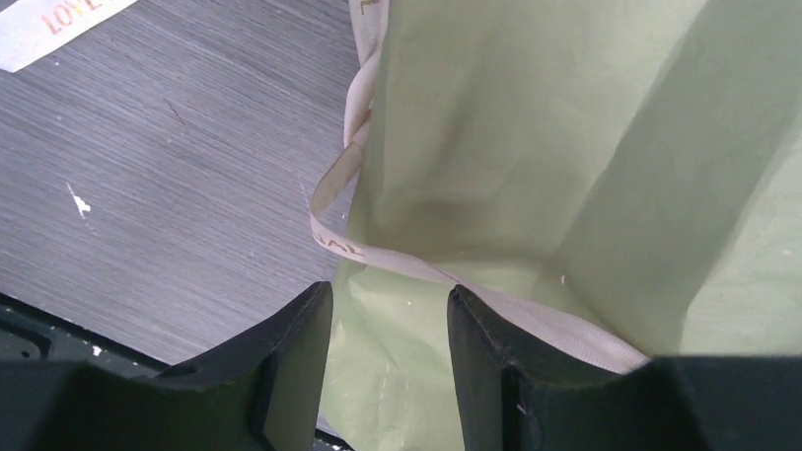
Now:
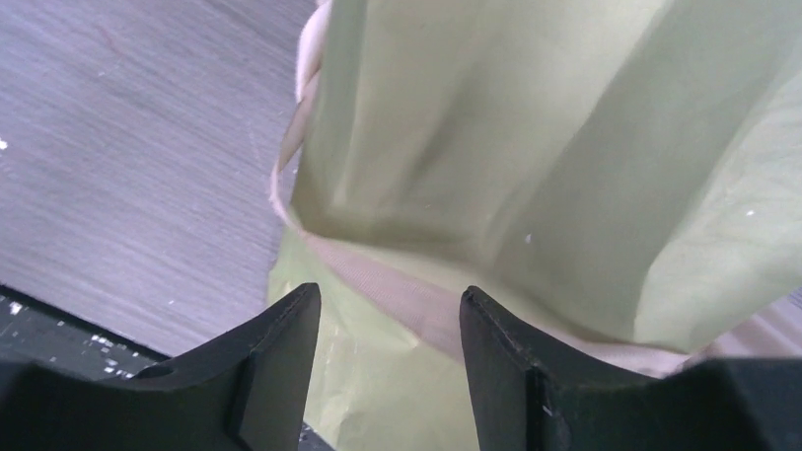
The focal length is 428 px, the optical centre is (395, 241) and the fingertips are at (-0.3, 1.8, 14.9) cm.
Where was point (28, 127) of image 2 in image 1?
[108, 191]
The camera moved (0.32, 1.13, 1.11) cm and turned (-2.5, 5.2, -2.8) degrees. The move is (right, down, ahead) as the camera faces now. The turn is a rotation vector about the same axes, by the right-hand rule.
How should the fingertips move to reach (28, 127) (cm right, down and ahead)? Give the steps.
Match in image 1: (108, 191)
Lens distortion: small
Without the rotation = (108, 191) rotated by (2.5, -5.2, 2.8) degrees = (49, 152)
Disparity in y = 152 - 127 = 25 px
Pixels from centre = 152 - 241 = -89 px
Depth = (focal length · move down - pixels from centre · move ahead) / disparity = (428 · 1.13 - (-89) · 1.11) / 25 = (483.64 - (-98.79)) / 25 = 582.43 / 25 = 23.3 cm
Right of the camera ≈ -20.3 cm
Down from the camera ≈ -6.3 cm
Offset = (right, down, depth) - fingertips = (-20.3, -6.3, 23.3) - (-0.3, 1.8, 14.9) = (-20.0, -8.1, 8.4) cm
Between the fingers? no
